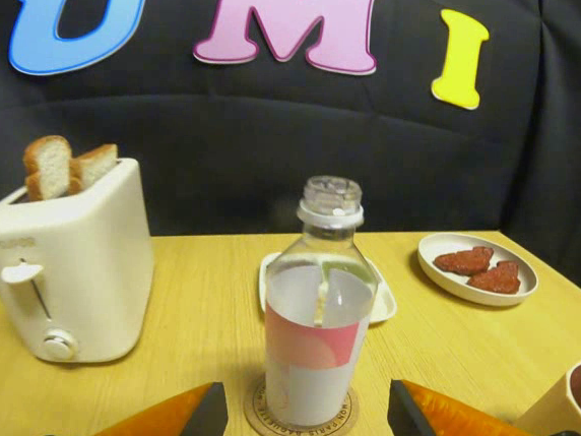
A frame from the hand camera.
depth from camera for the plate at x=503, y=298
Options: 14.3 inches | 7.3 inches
14.3 inches
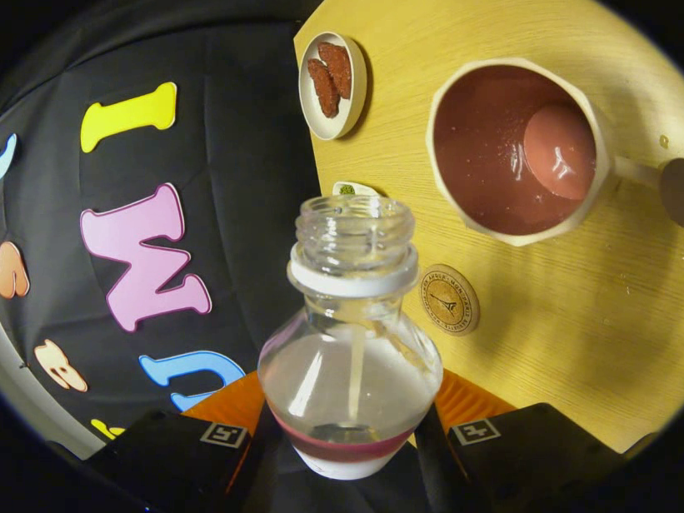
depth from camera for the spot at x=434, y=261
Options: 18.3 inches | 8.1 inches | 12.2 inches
12.2 inches
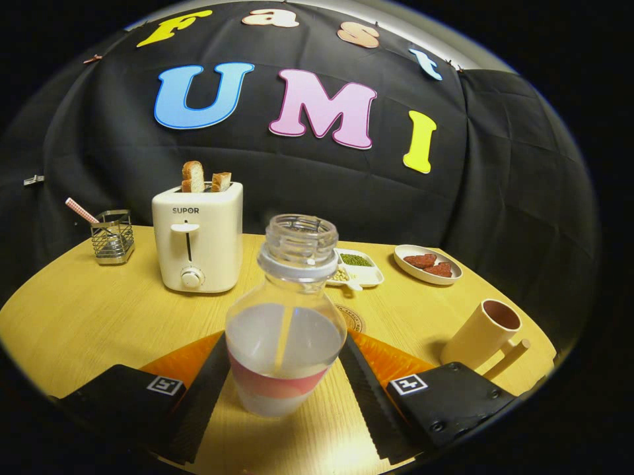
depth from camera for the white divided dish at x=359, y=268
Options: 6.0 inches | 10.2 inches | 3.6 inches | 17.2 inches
17.2 inches
